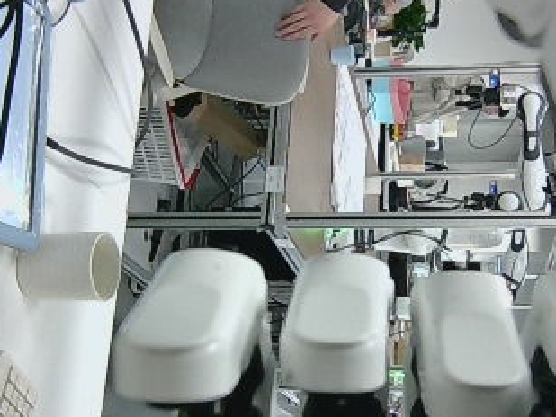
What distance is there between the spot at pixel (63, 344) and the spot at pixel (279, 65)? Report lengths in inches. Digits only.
38.1
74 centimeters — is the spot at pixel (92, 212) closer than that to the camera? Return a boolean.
false
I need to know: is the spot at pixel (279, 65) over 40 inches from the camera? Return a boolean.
true
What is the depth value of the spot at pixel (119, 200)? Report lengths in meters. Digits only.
1.286
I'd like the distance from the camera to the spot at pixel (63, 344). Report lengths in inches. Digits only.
43.5
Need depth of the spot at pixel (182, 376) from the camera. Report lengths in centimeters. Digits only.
15.3
